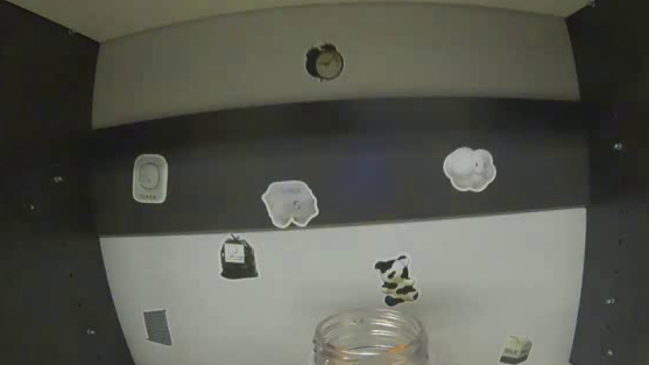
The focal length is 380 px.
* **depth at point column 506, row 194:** 295 mm
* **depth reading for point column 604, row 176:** 265 mm
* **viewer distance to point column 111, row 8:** 256 mm
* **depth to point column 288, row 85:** 303 mm
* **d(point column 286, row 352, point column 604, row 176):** 347 mm
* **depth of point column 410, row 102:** 297 mm
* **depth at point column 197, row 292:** 314 mm
